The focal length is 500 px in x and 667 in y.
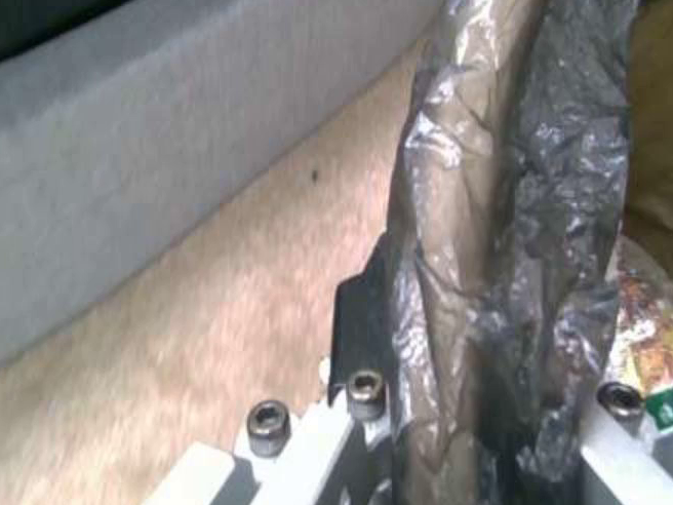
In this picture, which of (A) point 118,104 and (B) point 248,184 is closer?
(A) point 118,104

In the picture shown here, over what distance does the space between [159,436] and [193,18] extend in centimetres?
25.0

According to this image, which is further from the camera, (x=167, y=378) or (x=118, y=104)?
(x=167, y=378)

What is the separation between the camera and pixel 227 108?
43.8 centimetres

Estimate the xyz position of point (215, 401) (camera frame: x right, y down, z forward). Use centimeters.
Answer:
(-10.2, 9.6, 43.3)

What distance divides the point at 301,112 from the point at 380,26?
0.109 metres

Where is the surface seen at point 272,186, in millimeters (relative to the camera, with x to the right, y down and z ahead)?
(-67, -52, 531)

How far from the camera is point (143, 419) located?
42.2cm

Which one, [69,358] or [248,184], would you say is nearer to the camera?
[69,358]

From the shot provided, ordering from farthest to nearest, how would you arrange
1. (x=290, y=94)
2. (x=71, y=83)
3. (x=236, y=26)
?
1. (x=290, y=94)
2. (x=236, y=26)
3. (x=71, y=83)

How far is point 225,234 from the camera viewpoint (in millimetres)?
500

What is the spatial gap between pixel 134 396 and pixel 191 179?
14.8cm

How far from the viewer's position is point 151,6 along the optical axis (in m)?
0.364

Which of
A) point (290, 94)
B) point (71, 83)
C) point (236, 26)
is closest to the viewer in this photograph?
point (71, 83)

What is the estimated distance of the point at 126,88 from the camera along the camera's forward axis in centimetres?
36.6

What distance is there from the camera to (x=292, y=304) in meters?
0.476

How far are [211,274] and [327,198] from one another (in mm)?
133

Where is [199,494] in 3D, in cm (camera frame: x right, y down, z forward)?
(-2.3, 3.0, 8.4)

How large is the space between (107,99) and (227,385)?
197mm

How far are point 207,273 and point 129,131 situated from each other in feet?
0.433

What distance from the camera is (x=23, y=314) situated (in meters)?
0.414

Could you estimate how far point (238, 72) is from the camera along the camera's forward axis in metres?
0.425

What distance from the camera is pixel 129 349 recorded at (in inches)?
17.57
